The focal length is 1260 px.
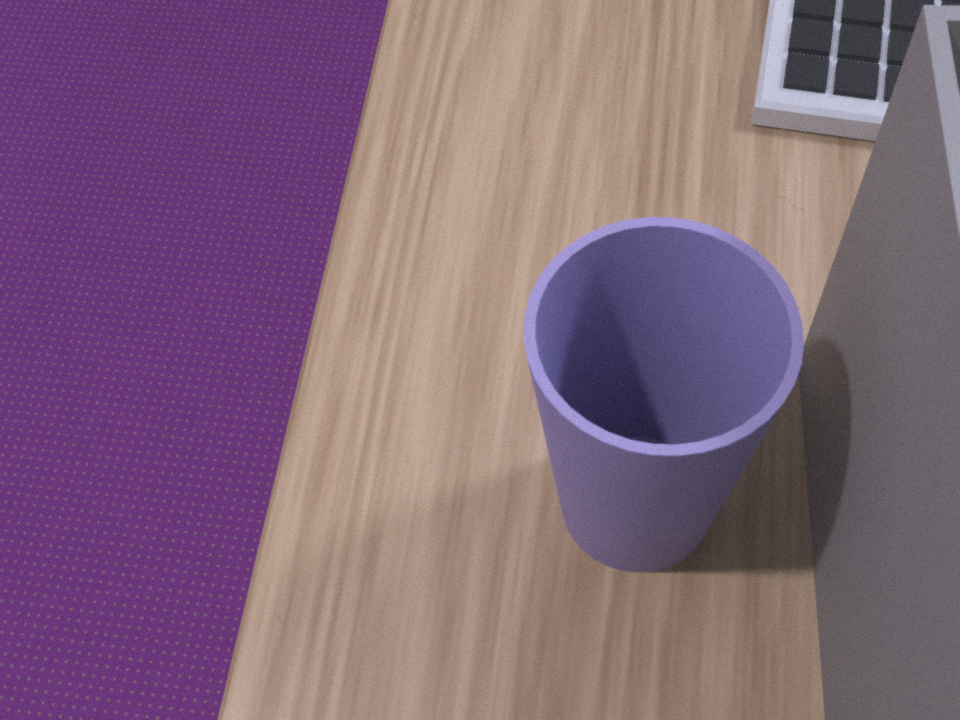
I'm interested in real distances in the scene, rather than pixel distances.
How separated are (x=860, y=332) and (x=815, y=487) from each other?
0.244 ft

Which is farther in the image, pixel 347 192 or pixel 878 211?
pixel 347 192

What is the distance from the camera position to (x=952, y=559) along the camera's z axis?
0.860ft

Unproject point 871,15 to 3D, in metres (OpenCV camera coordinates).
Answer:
(0.155, -0.137, 0.500)

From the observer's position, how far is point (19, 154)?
1488mm

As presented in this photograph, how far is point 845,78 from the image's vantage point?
0.485 metres

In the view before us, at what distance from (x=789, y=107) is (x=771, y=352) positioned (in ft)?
0.582

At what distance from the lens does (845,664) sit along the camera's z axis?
1.171 ft

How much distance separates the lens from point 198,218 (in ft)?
4.689

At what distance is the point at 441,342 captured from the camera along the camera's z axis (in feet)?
1.491

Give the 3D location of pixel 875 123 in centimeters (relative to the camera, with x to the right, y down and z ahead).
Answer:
(15.1, -9.0, 48.0)

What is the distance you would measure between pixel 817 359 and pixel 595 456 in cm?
12.1

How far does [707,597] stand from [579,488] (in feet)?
0.250

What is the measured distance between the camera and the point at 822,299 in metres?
0.404

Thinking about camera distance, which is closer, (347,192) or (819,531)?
(819,531)

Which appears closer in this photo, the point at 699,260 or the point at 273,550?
the point at 699,260

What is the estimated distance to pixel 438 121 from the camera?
50.6 cm
